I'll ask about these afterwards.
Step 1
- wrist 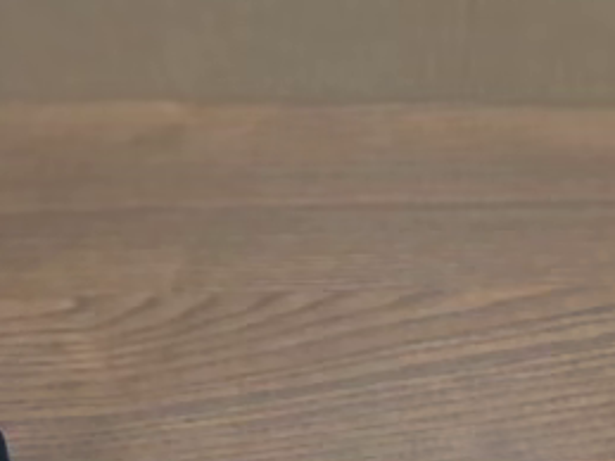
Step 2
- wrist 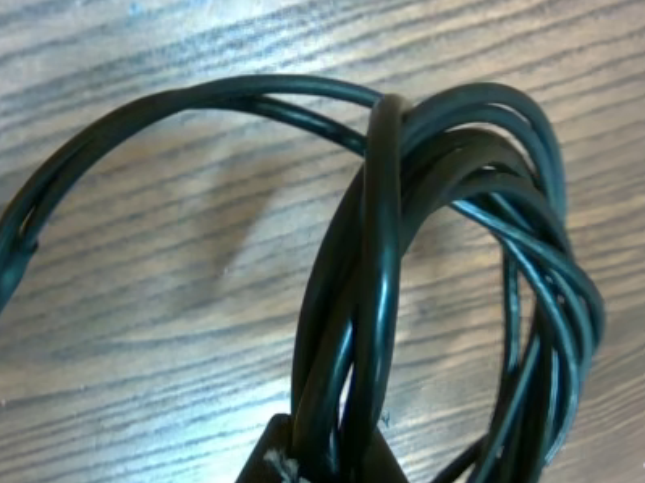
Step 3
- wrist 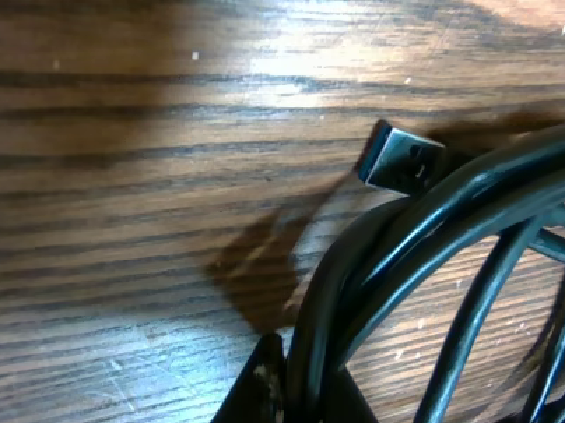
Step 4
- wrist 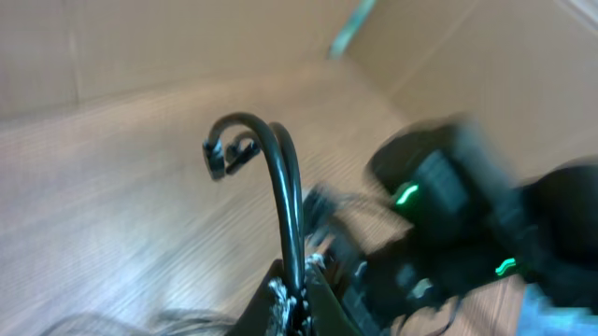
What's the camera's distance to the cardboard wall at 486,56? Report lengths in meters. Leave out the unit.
0.721
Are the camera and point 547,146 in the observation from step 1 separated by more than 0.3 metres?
yes
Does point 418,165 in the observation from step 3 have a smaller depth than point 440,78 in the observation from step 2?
yes
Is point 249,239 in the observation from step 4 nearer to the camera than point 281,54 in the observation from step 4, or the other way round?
point 249,239 in the observation from step 4
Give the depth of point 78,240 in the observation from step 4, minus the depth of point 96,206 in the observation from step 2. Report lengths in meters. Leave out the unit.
0.208
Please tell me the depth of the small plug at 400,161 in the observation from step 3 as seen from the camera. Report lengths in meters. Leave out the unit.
0.087
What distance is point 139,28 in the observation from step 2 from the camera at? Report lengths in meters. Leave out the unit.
0.165
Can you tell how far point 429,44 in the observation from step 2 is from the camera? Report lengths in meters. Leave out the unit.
0.192
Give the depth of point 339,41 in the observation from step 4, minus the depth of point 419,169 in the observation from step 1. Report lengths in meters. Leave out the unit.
0.377
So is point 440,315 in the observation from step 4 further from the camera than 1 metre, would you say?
no
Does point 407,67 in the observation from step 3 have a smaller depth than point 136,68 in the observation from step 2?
yes
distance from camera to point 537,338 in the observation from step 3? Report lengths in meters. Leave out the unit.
0.138
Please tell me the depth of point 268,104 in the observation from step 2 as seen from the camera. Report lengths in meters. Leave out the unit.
0.170
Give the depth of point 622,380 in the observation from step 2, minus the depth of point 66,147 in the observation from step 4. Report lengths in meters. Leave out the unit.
-0.188
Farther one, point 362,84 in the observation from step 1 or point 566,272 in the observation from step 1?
point 362,84 in the observation from step 1
